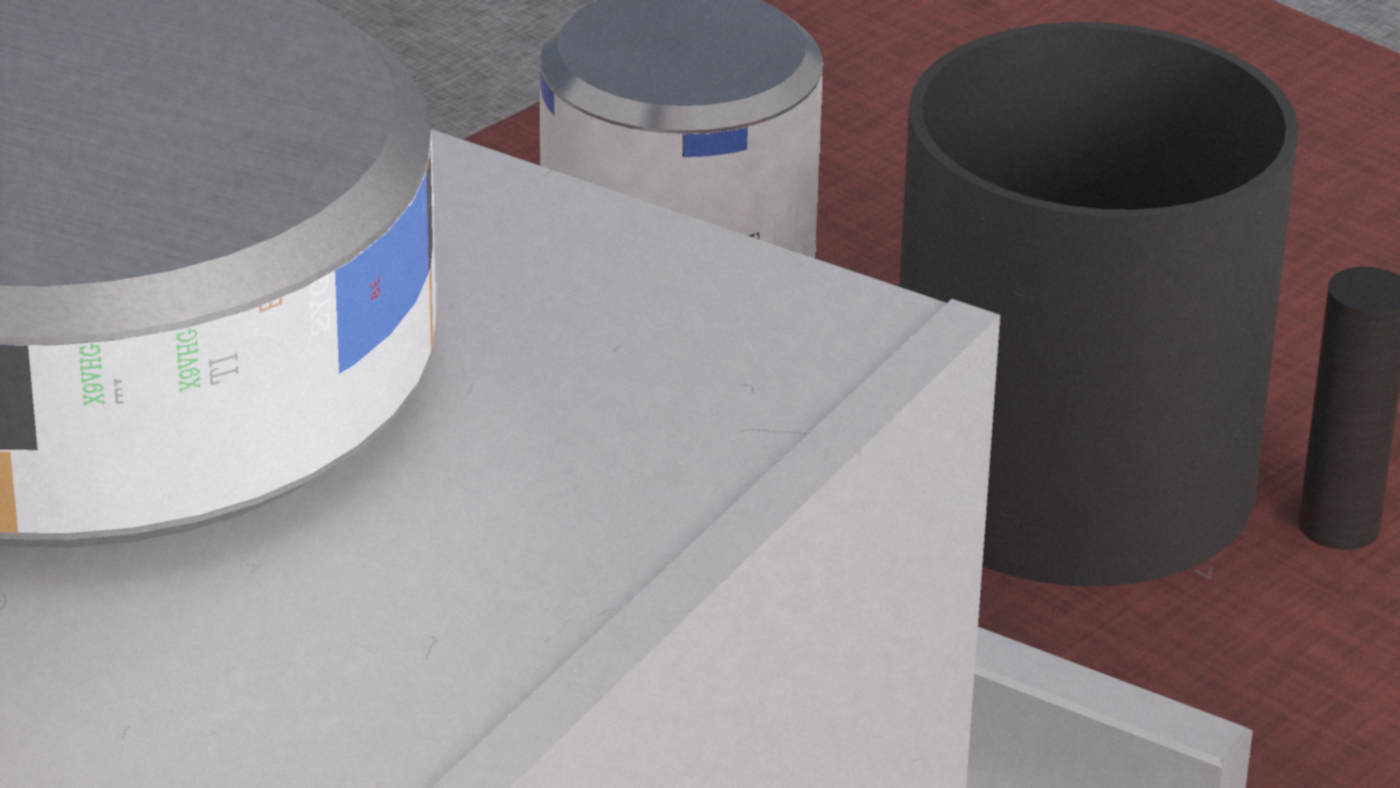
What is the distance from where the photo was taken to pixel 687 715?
0.448m

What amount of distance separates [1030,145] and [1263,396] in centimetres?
8.7

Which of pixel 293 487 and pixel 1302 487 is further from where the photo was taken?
pixel 1302 487

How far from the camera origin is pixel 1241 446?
95.5 centimetres

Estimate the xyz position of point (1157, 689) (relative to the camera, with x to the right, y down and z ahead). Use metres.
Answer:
(0.107, 0.069, 0.923)

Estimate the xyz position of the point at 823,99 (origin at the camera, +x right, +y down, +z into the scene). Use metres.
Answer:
(0.036, -0.085, 1.149)

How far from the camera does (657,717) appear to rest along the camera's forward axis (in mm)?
441

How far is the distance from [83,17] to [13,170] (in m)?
0.036

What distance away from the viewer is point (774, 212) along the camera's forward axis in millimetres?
921

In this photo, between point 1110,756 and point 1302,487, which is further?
point 1302,487

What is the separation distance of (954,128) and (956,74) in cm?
1.5

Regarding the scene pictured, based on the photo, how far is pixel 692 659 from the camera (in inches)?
17.48

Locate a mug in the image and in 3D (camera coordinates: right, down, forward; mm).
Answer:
(1108, 292), at (94, -23, 909)

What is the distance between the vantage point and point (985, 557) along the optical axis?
3.148 feet

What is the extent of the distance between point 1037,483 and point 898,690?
0.444 metres

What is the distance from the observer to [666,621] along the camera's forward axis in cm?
43.8

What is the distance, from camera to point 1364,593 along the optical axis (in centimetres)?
95.5

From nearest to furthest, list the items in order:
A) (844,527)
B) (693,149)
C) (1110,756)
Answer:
1. (844,527)
2. (1110,756)
3. (693,149)
